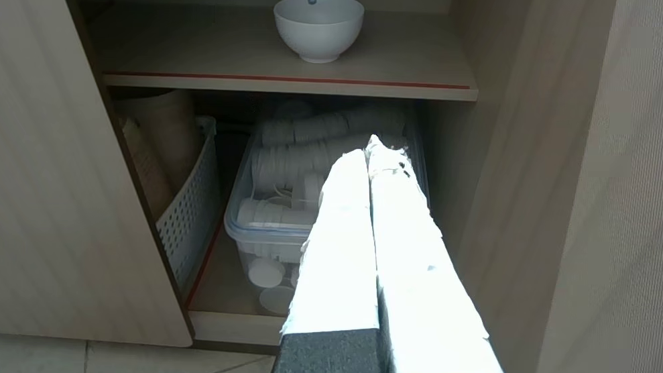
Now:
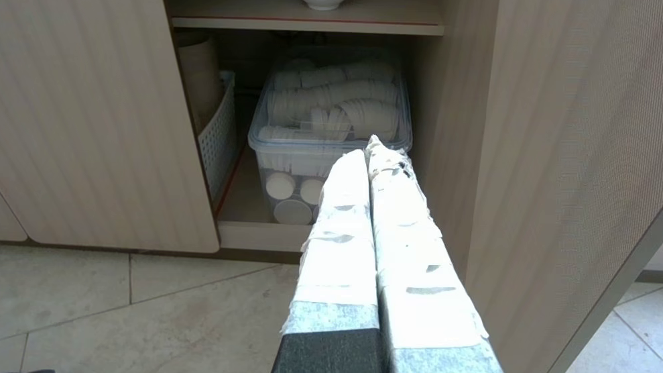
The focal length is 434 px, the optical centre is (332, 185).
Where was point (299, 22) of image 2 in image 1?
[288, 82]
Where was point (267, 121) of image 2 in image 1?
[251, 190]
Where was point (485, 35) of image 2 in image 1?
[562, 146]
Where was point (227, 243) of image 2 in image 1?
[202, 335]
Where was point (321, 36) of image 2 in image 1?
hidden
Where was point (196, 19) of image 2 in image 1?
[153, 77]
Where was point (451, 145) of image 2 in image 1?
[492, 266]
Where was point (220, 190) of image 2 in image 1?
[196, 262]
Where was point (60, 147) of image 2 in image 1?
out of view
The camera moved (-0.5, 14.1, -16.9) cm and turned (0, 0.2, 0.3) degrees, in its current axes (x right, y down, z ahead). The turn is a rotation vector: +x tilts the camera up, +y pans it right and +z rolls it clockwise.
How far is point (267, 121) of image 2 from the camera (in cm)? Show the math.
In image 1: (251, 190)
Lens distortion: small
Without the rotation = (251, 190) rotated by (0, -0.2, -0.3) degrees = (249, 190)
Disparity in y = 190 - 121 = 69 px
Pixels from centre = 190 - 185 = 5 px
Depth = (focal length * move down - pixels from centre * move ahead) / disparity = (434 * 14.1 - 5 * (-16.9)) / 69 = (6119.4 - (-84.5)) / 69 = 6203.9 / 69 = 89.9 cm
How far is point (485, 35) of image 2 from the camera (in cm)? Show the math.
In image 1: (562, 146)
Lens distortion: small
Without the rotation = (562, 146) rotated by (0, -0.2, -0.3) degrees = (560, 145)
Disparity in y = 145 - 35 = 110 px
Pixels from centre = 145 - 185 = -40 px
Depth = (focal length * move down - pixels from centre * move ahead) / disparity = (434 * 14.1 - (-40) * (-16.9)) / 110 = (6119.4 - 676) / 110 = 5443.4 / 110 = 49.5 cm
